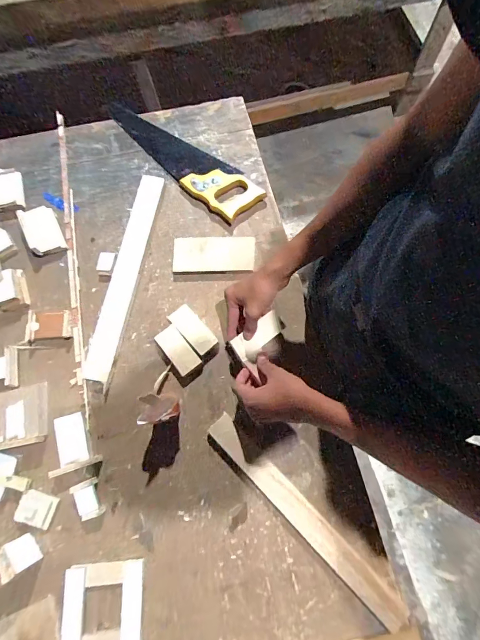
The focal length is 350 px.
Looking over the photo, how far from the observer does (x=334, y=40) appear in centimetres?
121.5

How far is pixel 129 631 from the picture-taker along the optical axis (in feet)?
1.781

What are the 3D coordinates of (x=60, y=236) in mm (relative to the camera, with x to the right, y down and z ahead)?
(-331, -160, 696)

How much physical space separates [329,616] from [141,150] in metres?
0.896

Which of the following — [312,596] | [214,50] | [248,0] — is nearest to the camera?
[312,596]

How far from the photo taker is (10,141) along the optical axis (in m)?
0.781

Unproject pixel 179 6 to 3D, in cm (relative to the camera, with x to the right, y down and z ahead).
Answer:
(-16.7, -90.0, 99.9)

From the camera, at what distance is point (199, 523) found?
583 millimetres

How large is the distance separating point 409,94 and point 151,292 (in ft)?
5.281

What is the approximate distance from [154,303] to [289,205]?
1.097 metres

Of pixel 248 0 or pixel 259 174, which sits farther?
pixel 248 0

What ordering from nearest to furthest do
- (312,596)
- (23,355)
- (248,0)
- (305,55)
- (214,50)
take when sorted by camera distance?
(312,596) → (23,355) → (248,0) → (214,50) → (305,55)

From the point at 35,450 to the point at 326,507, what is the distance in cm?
48.1

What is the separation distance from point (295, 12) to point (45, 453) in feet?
4.476

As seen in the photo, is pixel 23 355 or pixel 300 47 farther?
pixel 300 47

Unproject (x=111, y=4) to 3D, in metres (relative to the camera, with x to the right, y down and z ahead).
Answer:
(-0.352, -0.890, 1.002)

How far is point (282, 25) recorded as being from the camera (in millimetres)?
1103

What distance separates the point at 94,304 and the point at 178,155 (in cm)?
34.1

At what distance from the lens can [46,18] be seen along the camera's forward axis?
1034 mm

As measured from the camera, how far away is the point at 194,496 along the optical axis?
0.594 metres

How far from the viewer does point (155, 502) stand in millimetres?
595

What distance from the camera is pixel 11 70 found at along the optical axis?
1.179 meters
